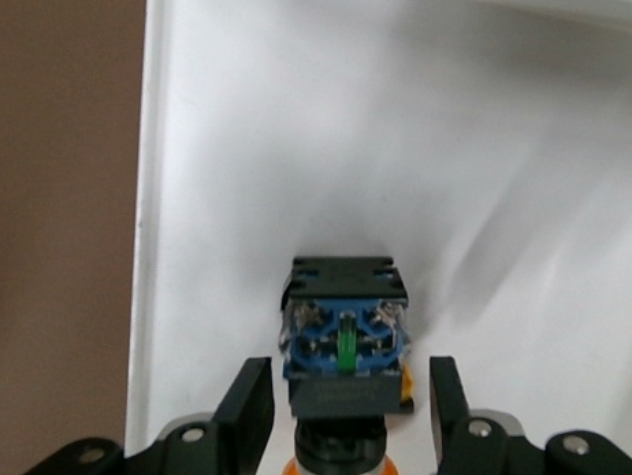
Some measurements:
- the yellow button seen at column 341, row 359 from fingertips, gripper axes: 0 cm to the left, then 1 cm up, then 1 cm back
